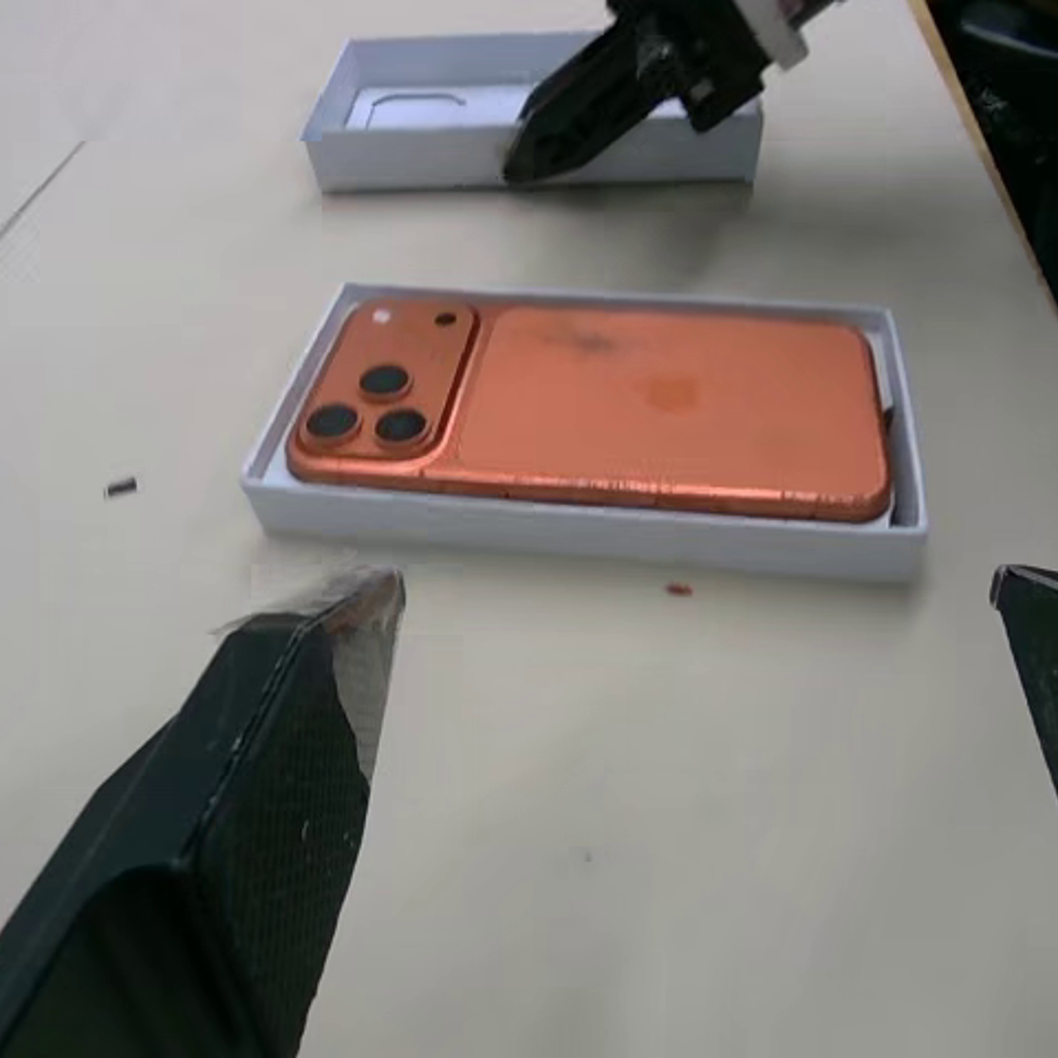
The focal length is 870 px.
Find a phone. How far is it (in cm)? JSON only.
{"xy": [679, 408], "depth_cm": 23.4}
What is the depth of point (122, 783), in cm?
6.0
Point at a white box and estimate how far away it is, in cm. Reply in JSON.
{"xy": [884, 549], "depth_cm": 20.6}
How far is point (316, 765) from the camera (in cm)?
7.4
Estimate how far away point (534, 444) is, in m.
0.226
